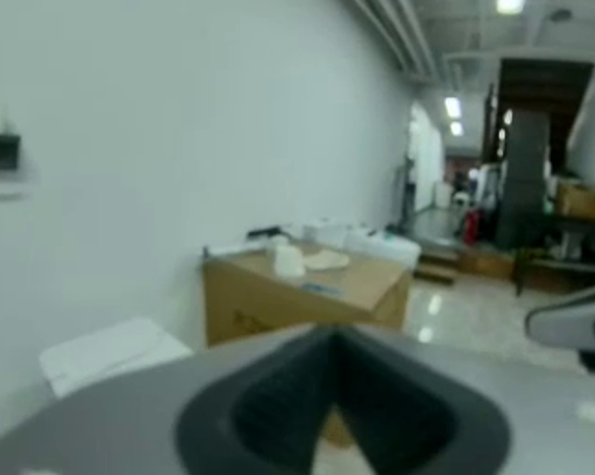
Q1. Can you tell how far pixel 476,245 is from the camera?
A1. 304.6 cm

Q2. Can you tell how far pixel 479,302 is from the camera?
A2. 223.2 cm

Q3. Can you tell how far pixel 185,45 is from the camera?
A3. 93.3 cm

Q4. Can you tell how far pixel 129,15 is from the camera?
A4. 72.3 cm

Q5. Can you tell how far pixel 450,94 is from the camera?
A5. 403.2 cm

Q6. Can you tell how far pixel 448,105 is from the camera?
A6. 420.3 cm

